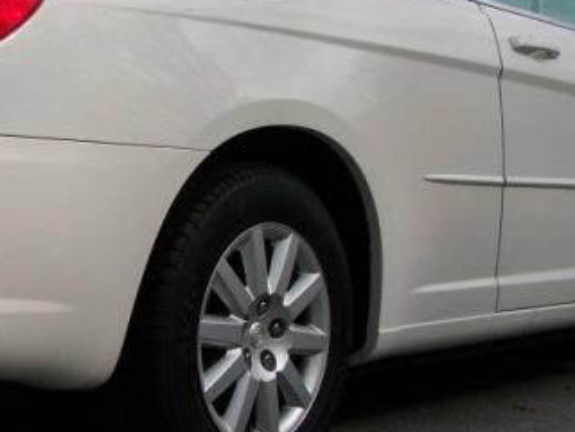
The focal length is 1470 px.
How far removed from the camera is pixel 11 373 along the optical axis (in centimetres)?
296

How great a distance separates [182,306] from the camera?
321cm

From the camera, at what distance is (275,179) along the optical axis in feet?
11.5

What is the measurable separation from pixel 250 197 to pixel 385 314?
0.69 metres

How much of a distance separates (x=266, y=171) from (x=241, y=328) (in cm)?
37

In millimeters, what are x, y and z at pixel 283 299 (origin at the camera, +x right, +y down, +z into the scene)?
(-12, 198, 3519)

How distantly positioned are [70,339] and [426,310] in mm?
1344

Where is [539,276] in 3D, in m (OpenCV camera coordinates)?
(0.75, 0.18, 4.53)

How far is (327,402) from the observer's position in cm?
367

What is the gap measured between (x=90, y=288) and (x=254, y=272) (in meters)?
0.54

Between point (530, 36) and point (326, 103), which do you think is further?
point (530, 36)

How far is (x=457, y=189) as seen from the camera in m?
4.10

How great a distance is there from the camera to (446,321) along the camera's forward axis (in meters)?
4.14

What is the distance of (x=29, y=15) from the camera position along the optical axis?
292 cm

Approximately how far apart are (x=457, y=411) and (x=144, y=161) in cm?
197

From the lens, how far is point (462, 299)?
4.18m

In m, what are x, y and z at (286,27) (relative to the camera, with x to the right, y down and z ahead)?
(0.00, -0.45, 3.53)

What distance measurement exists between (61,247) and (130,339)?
1.09 ft

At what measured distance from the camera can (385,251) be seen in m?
3.86

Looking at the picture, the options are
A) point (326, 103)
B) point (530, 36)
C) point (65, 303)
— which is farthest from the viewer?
point (530, 36)

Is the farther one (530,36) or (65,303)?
(530,36)

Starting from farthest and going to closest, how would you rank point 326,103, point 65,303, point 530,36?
point 530,36 → point 326,103 → point 65,303
